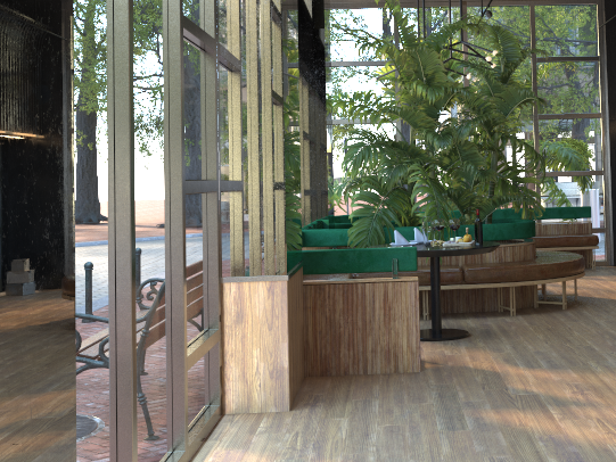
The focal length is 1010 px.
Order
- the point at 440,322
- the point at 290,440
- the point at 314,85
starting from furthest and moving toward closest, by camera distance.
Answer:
the point at 314,85
the point at 440,322
the point at 290,440

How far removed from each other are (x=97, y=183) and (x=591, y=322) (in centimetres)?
602

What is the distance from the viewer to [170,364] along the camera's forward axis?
16.4 ft

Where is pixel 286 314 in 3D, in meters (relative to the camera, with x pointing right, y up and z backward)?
(-0.11, -0.48, -6.01)

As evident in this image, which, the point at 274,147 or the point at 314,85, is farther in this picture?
the point at 314,85

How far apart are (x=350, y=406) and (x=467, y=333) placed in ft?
8.30

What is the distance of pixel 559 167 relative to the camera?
45.7ft

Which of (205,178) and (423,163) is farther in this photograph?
(423,163)

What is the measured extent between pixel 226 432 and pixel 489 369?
2110 millimetres

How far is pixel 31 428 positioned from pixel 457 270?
7.69 meters

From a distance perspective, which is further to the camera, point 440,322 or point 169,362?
point 440,322

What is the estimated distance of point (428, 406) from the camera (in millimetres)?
5933

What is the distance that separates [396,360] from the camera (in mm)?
6985

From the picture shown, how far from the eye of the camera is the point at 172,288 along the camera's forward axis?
5.01 m

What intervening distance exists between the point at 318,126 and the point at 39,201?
815 centimetres

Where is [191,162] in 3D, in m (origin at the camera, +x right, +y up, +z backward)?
(-0.61, 0.37, -5.52)

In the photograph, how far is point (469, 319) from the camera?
368 inches

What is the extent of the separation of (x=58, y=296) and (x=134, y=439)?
2.23 metres

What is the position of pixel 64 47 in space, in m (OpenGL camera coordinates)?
(-0.46, 0.35, -1.99)

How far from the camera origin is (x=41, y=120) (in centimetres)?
187

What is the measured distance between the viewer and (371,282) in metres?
7.08

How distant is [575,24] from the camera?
1381 centimetres

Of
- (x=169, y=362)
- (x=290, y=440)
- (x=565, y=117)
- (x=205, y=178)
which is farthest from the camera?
(x=565, y=117)
